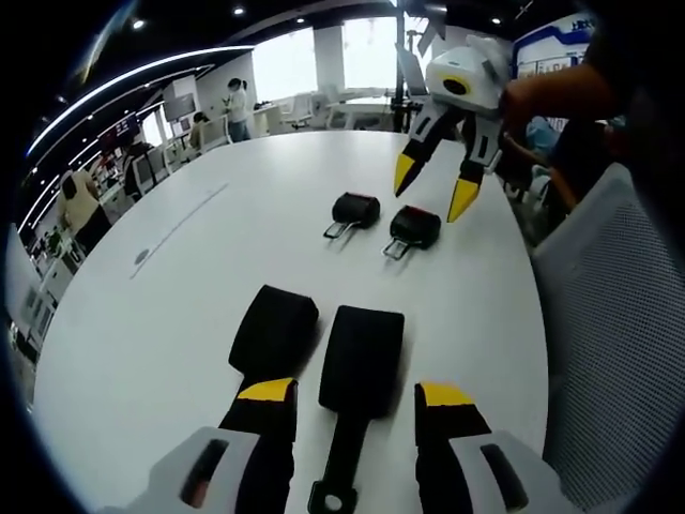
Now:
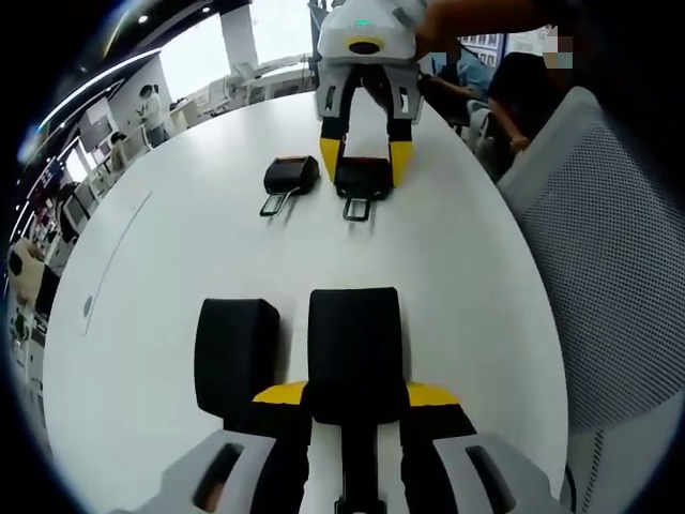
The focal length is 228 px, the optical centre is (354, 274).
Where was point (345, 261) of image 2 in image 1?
[382, 291]
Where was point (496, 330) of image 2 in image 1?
[491, 377]
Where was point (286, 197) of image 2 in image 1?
[348, 227]
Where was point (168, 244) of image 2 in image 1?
[235, 234]
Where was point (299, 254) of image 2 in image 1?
[346, 275]
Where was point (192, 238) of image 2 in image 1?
[258, 236]
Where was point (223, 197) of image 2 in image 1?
[293, 210]
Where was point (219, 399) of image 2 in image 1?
[249, 363]
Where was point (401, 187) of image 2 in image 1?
[443, 241]
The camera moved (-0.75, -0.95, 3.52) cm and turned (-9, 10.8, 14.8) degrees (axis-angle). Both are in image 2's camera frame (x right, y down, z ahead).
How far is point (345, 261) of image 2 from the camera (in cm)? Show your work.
Same point in image 1: (382, 291)
Lens distortion: small
With the camera's turn undone = (382, 291) rotated by (9, -10.8, -14.8) degrees = (338, 253)
Parallax in y = 253 - 261 = -8 px, too small to triangulate
Estimated depth ≈ 17.3 cm
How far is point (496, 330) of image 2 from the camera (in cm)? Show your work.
Same point in image 1: (491, 377)
Lens distortion: too large to triangulate
Estimated depth ≈ 13.7 cm
